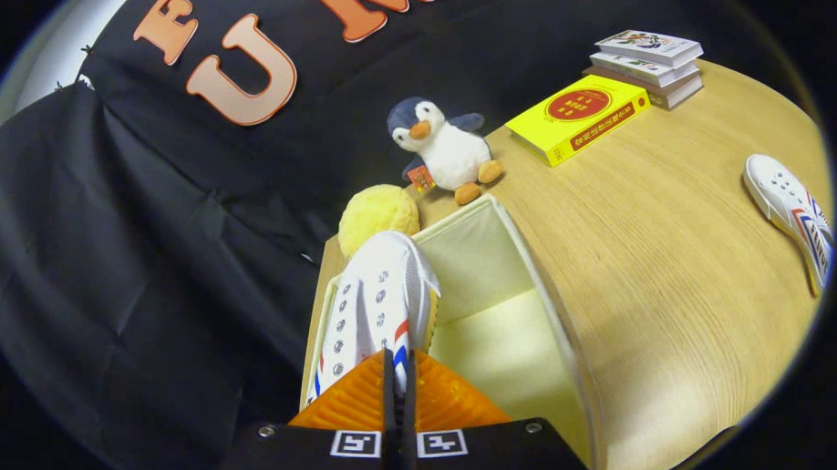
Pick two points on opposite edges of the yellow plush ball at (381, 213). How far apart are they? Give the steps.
Real size ~ 15.0 cm
Opposite edges: (338, 230), (416, 201)
Apparent size = sqrt((416 - 338)**2 + (230 - 201)**2) = 83 px
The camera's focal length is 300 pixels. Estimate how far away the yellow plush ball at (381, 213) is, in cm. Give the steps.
Depth = focal length * real size / apparent size = 300 * 15.0 / 83 = 54.2 cm
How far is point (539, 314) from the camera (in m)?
0.277
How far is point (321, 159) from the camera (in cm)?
81.3
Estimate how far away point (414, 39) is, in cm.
57.1
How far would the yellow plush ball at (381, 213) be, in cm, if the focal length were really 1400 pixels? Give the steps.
Depth = focal length * real size / apparent size = 1400 * 15.0 / 83 = 253.0 cm
